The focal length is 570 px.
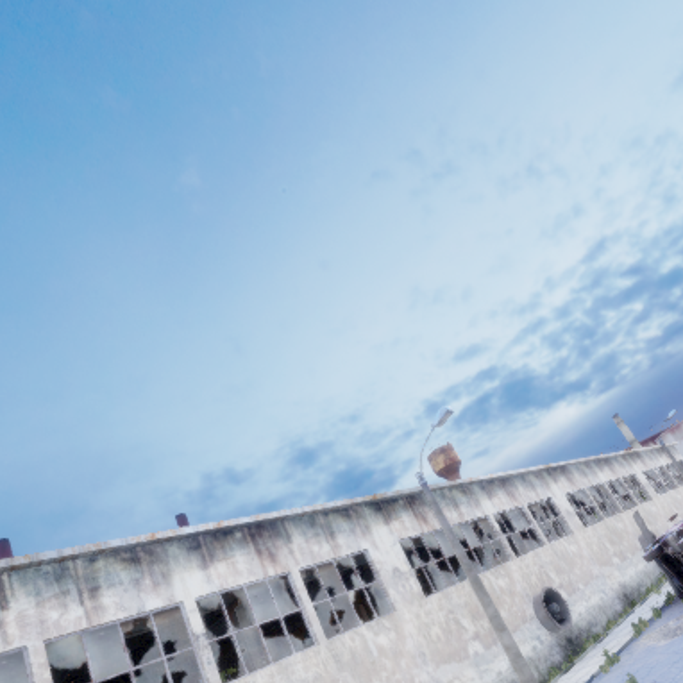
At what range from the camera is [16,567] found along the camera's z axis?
14.4 metres

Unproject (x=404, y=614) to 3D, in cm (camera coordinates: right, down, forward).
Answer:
(254, 1076, 2111)

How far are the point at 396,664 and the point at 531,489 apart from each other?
18055mm

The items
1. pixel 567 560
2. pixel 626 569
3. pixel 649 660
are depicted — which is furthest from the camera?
pixel 626 569

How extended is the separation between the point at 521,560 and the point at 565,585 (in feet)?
12.0

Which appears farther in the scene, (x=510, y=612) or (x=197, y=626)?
(x=510, y=612)

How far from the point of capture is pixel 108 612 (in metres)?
15.1

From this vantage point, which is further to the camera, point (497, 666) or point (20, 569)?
point (497, 666)

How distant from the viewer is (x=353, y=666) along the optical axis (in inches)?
717

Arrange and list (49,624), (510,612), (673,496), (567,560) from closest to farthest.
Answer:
(49,624)
(510,612)
(567,560)
(673,496)

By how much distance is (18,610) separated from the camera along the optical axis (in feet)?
45.8

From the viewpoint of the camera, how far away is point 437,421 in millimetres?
19487

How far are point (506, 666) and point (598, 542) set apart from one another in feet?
52.1

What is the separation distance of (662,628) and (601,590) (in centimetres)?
999

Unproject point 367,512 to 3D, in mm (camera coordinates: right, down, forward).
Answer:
(1199, 7467, 23720)

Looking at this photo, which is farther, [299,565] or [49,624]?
[299,565]

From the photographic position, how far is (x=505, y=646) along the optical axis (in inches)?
661

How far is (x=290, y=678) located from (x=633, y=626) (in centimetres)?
1664

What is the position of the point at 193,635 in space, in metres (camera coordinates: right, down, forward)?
(-4.17, 8.56, 15.97)

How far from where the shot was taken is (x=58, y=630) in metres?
14.1

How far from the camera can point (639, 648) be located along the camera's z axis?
20572 mm

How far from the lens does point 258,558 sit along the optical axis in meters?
18.9

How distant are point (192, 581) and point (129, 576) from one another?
73.2 inches
